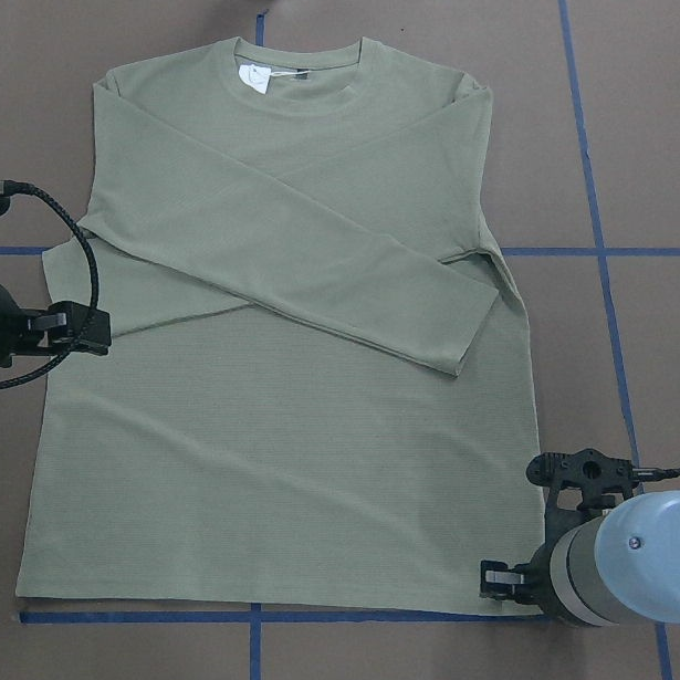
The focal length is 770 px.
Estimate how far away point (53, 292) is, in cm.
86.8
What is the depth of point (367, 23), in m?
1.023
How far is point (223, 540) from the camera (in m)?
0.783
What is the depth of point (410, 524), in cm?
78.6
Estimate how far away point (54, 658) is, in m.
0.740
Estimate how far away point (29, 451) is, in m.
0.816
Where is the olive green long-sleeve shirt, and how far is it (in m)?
(293, 328), 0.865 m
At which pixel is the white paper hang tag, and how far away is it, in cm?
(253, 75), 98.2 cm
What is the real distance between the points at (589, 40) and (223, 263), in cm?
57.8
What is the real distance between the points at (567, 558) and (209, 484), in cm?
37.1
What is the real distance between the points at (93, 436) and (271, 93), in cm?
47.8
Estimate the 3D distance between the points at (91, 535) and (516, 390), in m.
0.473
